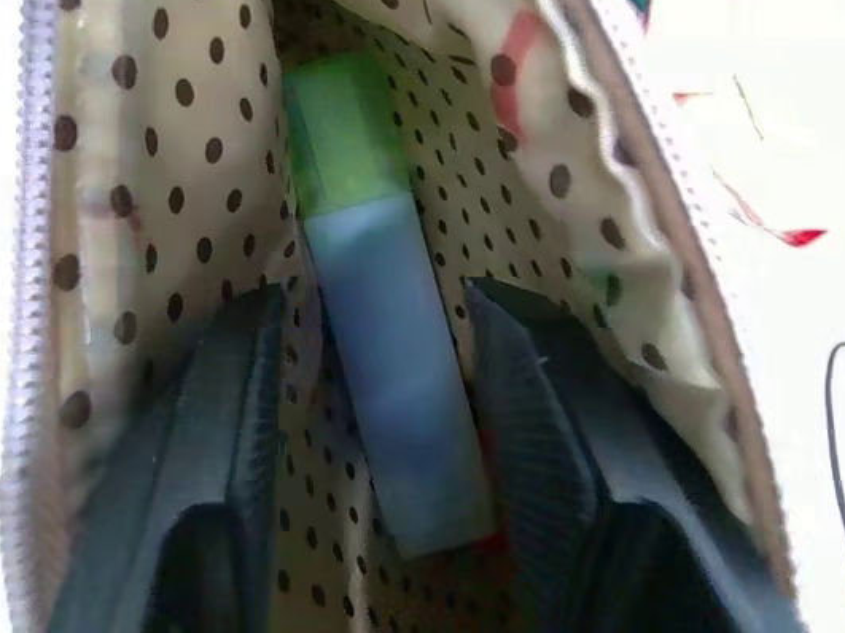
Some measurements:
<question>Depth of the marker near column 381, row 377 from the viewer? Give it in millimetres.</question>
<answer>It's 121 millimetres away.</answer>
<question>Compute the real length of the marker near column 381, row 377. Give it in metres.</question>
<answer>About 0.097 metres, I think.</answer>
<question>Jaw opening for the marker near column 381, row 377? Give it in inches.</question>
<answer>Somewhere near 0.9 inches.</answer>
